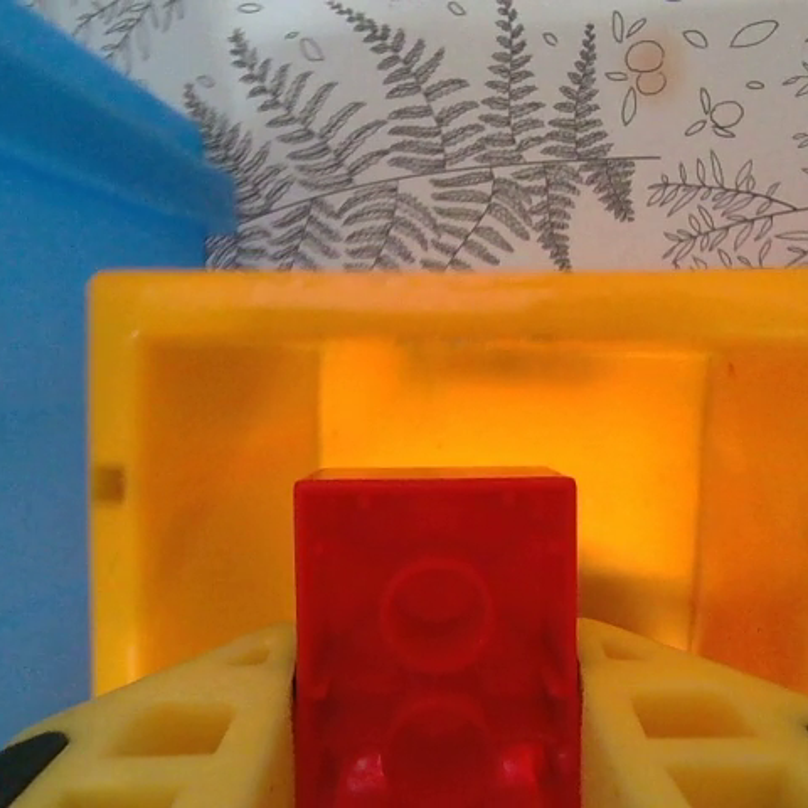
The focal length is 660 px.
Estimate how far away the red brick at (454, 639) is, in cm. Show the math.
Physical size ≈ 3.2 cm
Endpoints: (297, 639), (576, 639)
Size in pixels = 576 - 297 = 279 px
Depth = focal length * physical size / size in pixels = 660 * 3.2 / 279 = 7.6 cm
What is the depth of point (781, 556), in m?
0.10
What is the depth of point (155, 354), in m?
0.11
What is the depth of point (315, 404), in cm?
17.3
